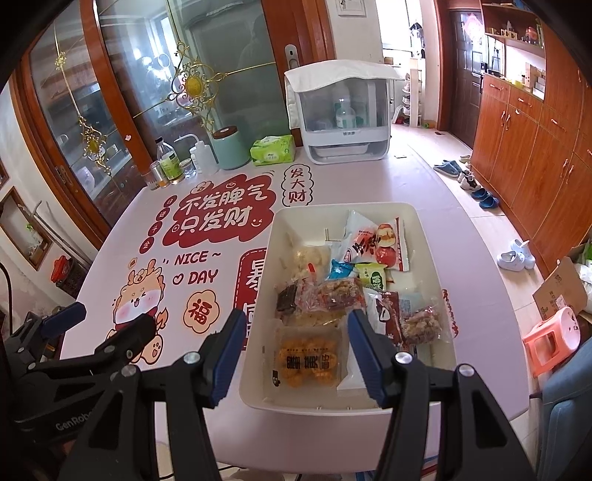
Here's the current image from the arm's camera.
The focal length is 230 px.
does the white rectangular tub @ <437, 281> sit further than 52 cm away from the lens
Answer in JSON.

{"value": false}

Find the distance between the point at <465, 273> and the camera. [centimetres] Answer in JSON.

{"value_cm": 32.8}

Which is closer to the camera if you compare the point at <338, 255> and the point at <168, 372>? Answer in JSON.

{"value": "point at <168, 372>"}

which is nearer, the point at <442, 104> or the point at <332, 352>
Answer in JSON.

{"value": "point at <332, 352>"}

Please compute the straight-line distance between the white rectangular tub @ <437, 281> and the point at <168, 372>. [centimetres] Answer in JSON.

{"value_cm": 28.8}

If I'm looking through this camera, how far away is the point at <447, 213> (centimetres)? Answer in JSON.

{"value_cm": 42.3}

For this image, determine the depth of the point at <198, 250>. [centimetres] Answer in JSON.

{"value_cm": 48.1}

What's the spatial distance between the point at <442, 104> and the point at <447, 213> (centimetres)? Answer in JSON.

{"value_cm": 288.9}

